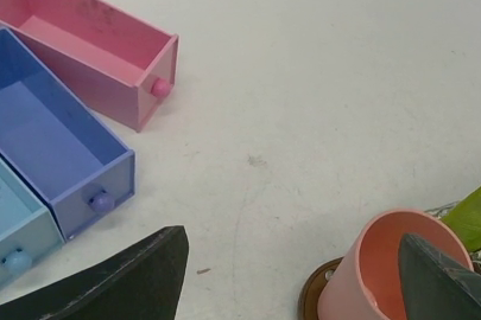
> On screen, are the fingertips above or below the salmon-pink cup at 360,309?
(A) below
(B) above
B
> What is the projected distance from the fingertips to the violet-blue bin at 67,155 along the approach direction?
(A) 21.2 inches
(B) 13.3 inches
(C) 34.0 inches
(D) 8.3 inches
D
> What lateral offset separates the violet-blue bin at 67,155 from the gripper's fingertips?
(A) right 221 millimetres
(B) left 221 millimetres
B
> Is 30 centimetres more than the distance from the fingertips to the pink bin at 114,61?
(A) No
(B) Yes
A
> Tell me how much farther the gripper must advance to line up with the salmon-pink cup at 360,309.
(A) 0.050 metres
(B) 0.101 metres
A
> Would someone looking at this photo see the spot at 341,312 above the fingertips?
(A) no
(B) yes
A
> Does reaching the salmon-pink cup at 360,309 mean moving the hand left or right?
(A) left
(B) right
B
